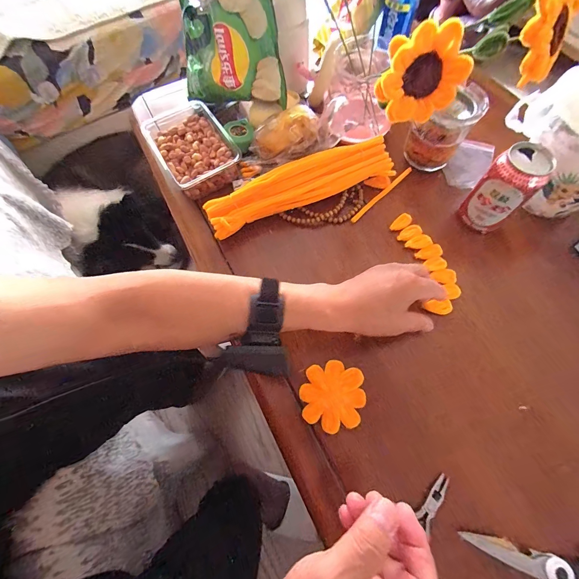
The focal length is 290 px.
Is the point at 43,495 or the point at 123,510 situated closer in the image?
the point at 43,495

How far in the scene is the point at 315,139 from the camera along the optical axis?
465 mm

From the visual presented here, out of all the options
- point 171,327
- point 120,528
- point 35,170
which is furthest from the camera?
point 35,170

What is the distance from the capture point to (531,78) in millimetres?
312

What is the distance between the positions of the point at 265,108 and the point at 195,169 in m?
0.17

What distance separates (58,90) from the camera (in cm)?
79.3

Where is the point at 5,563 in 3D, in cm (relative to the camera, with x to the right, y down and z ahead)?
(-33.3, 32.1, 33.9)

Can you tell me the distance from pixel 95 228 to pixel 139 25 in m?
0.59

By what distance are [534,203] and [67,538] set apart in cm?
79.1

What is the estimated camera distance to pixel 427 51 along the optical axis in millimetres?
254

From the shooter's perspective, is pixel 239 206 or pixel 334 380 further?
pixel 239 206

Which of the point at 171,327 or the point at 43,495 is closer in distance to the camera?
the point at 171,327

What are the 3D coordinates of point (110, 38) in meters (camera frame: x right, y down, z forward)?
(-0.493, -0.693, 0.798)

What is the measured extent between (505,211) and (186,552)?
0.64 meters

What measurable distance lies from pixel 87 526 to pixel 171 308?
13.86 inches

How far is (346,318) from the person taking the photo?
32.4 cm

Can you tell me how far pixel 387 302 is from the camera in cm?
31.9

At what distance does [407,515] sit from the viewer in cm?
20.8

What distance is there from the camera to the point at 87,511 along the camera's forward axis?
1.292 ft

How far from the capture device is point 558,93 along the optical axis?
1.202 feet

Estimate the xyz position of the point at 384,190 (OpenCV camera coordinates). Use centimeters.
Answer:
(15.5, -16.1, 47.4)

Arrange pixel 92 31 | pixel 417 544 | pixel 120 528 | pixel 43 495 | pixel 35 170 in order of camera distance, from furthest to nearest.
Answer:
pixel 35 170 → pixel 92 31 → pixel 120 528 → pixel 43 495 → pixel 417 544

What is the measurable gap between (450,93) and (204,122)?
0.39m
